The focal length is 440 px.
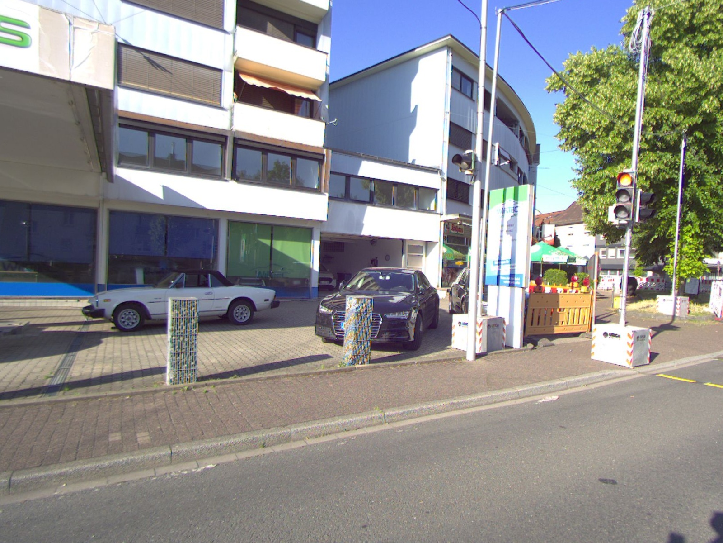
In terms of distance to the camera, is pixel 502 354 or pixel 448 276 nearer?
pixel 502 354

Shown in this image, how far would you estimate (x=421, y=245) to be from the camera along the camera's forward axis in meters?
21.8

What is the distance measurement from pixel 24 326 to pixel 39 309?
334 centimetres

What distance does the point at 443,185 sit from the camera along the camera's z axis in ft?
70.0

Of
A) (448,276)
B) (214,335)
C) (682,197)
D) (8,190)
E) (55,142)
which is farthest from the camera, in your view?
(448,276)

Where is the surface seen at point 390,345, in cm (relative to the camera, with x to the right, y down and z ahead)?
(54, 130, 817)

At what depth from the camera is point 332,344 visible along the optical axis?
808 cm

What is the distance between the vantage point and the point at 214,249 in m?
16.5

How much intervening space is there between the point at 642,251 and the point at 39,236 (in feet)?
106

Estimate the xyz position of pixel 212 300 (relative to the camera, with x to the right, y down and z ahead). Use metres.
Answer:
(-3.38, 0.64, 10.42)

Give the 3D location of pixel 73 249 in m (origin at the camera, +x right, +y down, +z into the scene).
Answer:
(-9.07, -0.68, 14.74)

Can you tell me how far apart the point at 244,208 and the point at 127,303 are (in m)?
7.43

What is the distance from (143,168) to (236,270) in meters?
4.50

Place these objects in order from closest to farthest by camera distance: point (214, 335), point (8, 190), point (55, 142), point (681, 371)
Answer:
point (681, 371) < point (214, 335) < point (55, 142) < point (8, 190)

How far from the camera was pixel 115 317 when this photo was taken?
9532 mm

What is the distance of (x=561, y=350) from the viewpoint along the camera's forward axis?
27.1 ft

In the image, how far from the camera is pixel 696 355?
8391 mm

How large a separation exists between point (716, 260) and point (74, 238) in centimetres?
6713

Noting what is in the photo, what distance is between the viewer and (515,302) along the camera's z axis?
8.43 m

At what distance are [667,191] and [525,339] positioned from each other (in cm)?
1163

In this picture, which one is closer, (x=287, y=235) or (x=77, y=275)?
(x=77, y=275)

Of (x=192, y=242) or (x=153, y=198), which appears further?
(x=192, y=242)

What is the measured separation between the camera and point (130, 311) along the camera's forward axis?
9.60 metres
